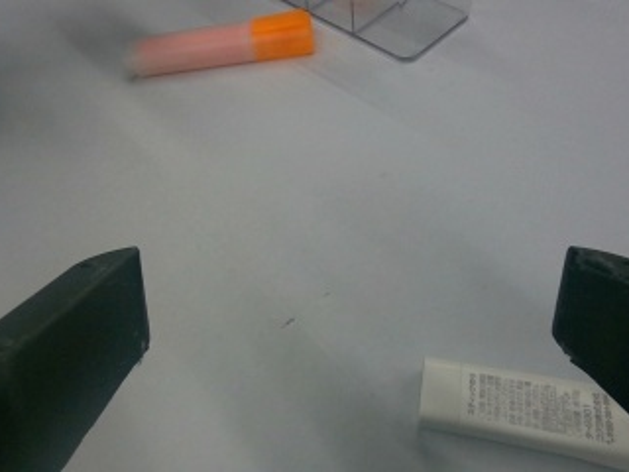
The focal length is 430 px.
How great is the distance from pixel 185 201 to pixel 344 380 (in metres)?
0.12

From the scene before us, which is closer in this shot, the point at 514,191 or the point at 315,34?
the point at 514,191

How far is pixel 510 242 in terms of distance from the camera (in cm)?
17.5

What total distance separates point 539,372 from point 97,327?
142mm

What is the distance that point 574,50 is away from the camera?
229mm

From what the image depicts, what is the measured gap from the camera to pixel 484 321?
0.16m

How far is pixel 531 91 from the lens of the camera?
0.22m

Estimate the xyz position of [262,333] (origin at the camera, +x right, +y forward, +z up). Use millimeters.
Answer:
(-21, 169, -38)

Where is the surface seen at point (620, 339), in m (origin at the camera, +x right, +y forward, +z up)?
(0.053, 0.074, -0.018)

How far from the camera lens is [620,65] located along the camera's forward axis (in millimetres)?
219

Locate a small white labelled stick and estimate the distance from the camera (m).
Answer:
[535, 413], 0.123 m

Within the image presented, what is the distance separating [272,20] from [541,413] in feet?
0.78

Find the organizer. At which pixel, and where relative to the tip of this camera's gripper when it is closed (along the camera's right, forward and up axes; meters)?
(398, 24), offset (0.043, 0.147, 0.135)

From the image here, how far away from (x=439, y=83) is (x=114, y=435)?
0.22 m

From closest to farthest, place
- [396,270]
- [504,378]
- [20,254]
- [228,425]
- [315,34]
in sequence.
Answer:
1. [504,378]
2. [228,425]
3. [396,270]
4. [20,254]
5. [315,34]

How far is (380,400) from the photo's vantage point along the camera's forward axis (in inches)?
5.92

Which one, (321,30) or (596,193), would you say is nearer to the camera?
(596,193)

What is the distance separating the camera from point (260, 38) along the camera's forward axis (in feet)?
0.81

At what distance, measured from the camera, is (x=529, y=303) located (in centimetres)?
16.1

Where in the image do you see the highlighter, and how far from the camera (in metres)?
[225, 46], 0.250 metres
